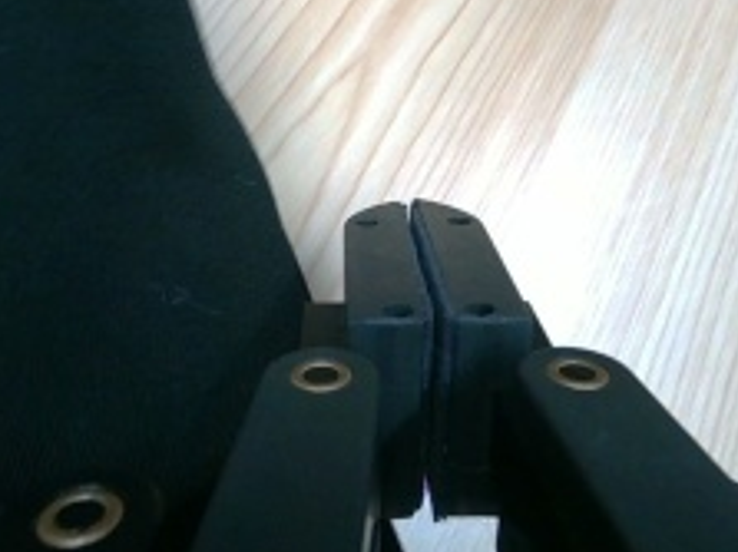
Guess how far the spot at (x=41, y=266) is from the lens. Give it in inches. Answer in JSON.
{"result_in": 3.9}
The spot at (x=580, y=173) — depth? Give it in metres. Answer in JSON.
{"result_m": 0.138}
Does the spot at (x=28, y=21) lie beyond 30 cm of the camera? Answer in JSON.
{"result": false}
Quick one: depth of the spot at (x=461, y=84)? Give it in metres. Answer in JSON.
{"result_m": 0.137}
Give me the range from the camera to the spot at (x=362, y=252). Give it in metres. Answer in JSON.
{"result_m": 0.098}
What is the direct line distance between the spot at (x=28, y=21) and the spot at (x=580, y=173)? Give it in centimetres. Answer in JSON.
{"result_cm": 10.2}
